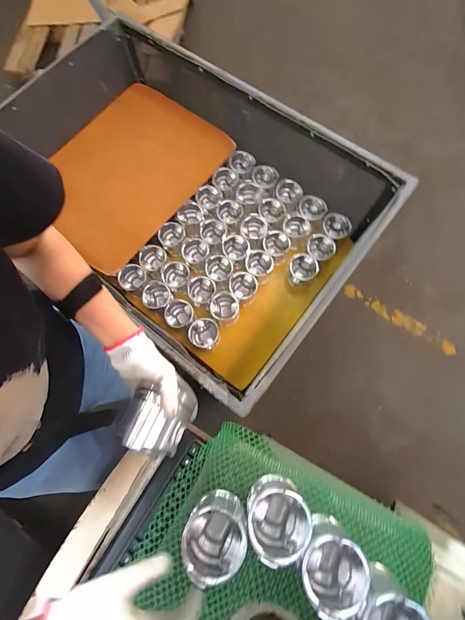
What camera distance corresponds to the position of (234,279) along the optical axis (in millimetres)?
935

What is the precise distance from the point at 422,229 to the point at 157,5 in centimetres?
213.6

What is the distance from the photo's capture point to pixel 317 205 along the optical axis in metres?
0.987

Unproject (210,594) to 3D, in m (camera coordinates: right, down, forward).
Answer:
(-0.033, 0.438, 0.445)

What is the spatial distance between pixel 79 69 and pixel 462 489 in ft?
6.308

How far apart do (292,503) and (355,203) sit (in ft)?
2.775

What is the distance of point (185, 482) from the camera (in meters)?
0.512

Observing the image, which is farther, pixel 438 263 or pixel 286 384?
pixel 438 263

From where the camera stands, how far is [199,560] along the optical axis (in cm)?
42.4

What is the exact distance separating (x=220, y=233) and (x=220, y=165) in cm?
24.0

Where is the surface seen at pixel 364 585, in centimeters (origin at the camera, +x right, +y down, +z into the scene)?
(17.9, 37.2, 39.1)

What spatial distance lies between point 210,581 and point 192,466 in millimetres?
167

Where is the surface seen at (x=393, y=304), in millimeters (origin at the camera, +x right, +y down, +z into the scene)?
(886, -28, 1594)

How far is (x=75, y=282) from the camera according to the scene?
0.371 metres

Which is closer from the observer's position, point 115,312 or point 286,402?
point 115,312

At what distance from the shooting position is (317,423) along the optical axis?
1.179 meters

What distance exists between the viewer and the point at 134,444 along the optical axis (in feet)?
1.194

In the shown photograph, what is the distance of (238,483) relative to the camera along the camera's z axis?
488 millimetres

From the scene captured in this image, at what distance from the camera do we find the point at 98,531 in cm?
53.9

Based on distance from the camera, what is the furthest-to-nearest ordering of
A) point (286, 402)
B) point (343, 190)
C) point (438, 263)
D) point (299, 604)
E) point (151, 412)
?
1. point (438, 263)
2. point (286, 402)
3. point (343, 190)
4. point (299, 604)
5. point (151, 412)

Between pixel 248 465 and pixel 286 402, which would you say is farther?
pixel 286 402

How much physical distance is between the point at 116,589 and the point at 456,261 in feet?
6.987

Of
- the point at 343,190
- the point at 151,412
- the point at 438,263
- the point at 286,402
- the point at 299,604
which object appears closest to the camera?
the point at 151,412
